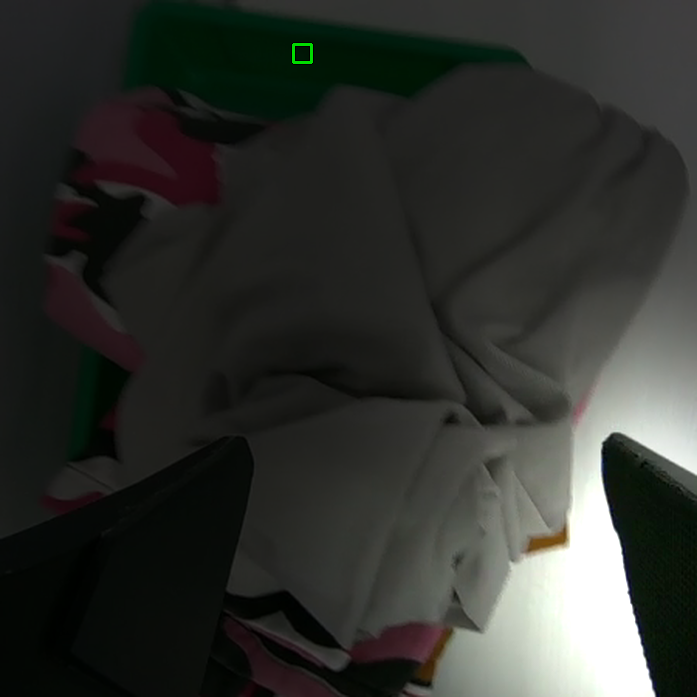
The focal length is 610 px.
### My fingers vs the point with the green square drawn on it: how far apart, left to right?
The lateral offset of the point with the green square drawn on it from the gripper fingertips is 0.077 m left.

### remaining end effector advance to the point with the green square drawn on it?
For the fingertips to be even with the point with the green square drawn on it, the arm must advance 0.320 m.

